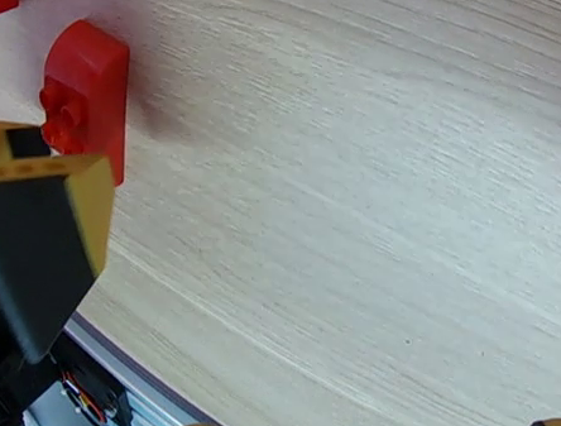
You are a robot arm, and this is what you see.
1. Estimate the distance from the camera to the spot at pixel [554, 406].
14.7cm
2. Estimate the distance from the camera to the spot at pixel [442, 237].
14.0cm
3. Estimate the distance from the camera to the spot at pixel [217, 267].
20.9cm
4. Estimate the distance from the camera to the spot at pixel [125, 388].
36.4cm
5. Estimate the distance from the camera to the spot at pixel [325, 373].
20.5cm
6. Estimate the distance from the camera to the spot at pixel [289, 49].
14.0cm
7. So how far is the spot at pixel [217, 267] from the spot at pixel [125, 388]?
21.0cm
